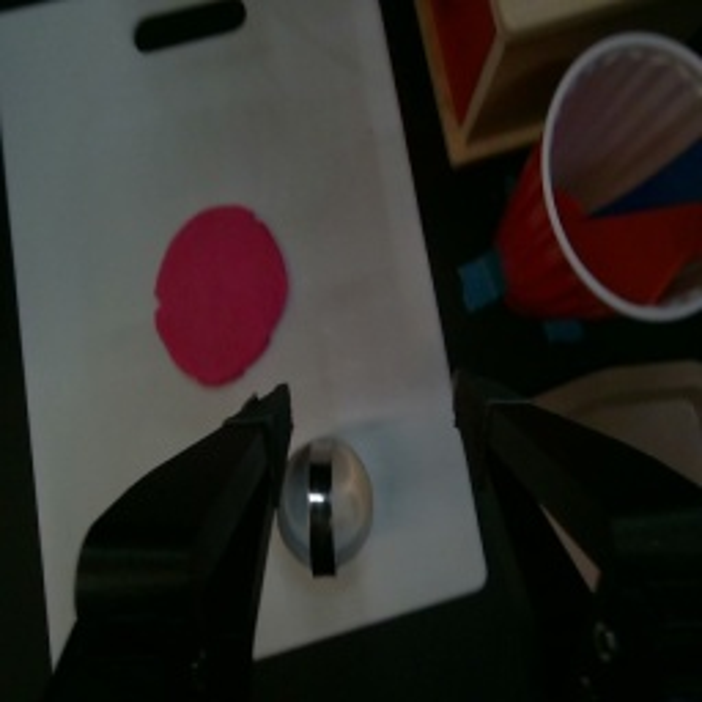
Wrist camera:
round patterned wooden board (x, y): Can't see any round patterned wooden board
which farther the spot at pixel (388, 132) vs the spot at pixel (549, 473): spot at pixel (388, 132)
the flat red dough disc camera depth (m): 0.269
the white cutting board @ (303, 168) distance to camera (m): 0.277
